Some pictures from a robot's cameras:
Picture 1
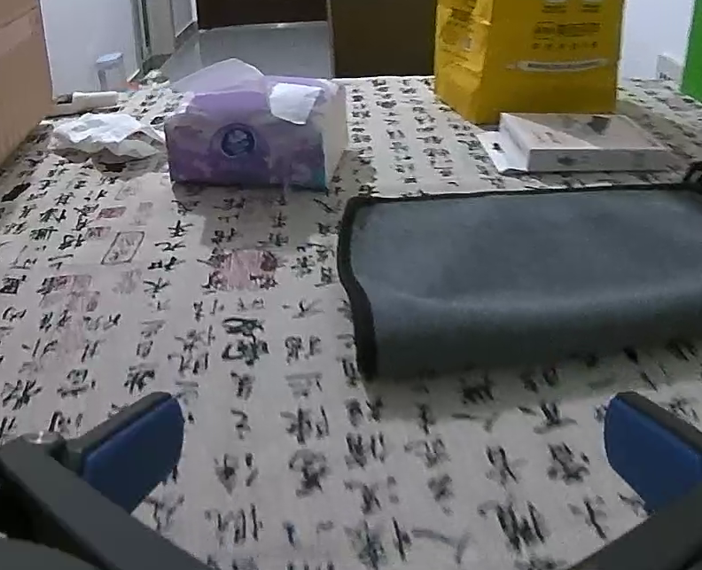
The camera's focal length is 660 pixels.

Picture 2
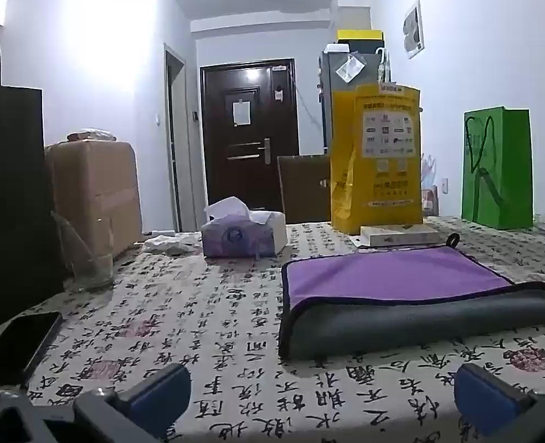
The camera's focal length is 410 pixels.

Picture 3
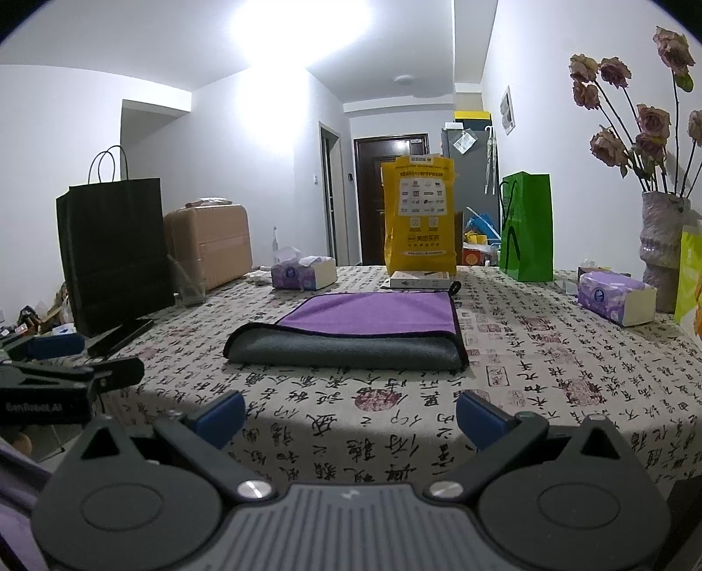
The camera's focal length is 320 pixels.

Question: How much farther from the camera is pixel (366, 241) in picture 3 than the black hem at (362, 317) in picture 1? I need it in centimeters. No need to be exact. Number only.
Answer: 474

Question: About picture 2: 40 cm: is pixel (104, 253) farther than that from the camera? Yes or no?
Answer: Yes.

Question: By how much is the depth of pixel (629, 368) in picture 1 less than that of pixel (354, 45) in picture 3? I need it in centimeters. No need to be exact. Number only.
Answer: 222

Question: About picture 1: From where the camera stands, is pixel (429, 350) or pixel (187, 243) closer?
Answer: pixel (429, 350)

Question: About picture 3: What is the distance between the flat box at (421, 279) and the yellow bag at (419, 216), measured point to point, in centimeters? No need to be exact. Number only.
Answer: 17

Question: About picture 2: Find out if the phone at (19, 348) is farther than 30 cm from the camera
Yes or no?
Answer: Yes.

